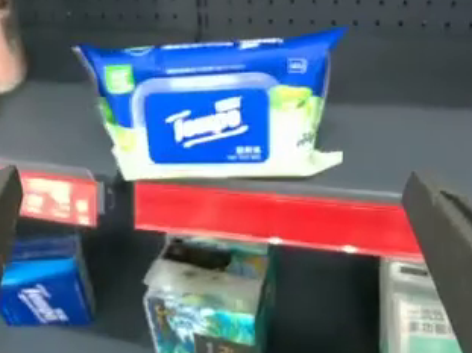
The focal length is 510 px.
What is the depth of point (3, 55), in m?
0.511
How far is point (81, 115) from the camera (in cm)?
48.2
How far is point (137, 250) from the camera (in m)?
0.880
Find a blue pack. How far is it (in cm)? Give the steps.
Pixel: (216, 106)
Opposite edges: (102, 117), (323, 102)
Apparent span = √((323 - 102)² + (117 - 102)²) = 222 px
Actual span ≈ 17.1 cm
Depth = focal length · actual span / apparent span = 510 · 17.1 / 222 = 39.3 cm
